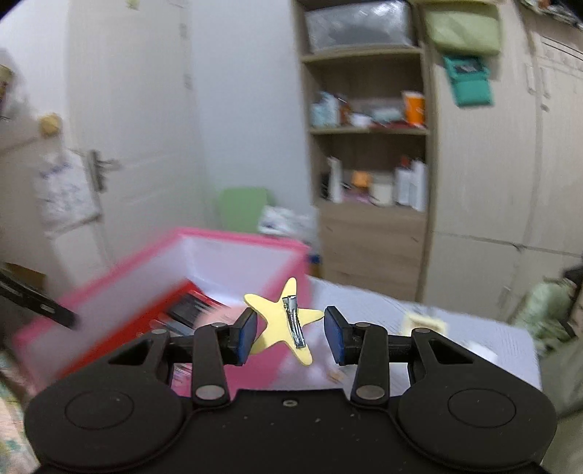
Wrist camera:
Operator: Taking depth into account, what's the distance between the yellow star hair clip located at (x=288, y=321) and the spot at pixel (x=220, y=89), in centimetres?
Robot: The Euclidean distance from the yellow star hair clip located at (x=288, y=321) to the spot at pixel (x=220, y=89) measures 168.4 cm.
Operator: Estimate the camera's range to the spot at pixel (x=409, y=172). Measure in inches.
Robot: The spot at pixel (x=409, y=172) has a depth from the camera of 37.2 in.
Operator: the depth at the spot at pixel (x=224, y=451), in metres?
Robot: The camera sees the spot at pixel (x=224, y=451) at a depth of 0.038 m.
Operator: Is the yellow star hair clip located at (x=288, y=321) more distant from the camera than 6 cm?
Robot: yes
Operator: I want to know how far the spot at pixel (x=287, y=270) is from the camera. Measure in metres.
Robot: Seen from the camera, the spot at pixel (x=287, y=270) lies at a depth of 0.267 m.
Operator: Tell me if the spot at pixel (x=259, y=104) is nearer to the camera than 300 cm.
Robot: yes
